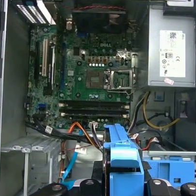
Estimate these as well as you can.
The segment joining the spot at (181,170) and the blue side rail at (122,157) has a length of 215 millimeters.
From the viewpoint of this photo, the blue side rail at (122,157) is 123 millimeters away.
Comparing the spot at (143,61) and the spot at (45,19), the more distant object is the spot at (45,19).
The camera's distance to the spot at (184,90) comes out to 336 millimeters.
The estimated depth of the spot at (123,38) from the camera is 451 millimeters.
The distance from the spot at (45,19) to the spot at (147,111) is 315 millimeters.
